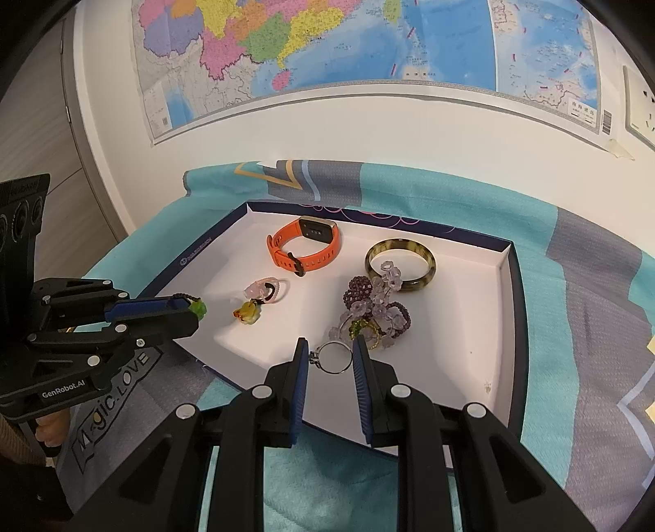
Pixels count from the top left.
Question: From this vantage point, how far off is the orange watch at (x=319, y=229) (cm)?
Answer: 24.4

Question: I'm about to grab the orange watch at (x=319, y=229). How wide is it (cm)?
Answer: 6.6

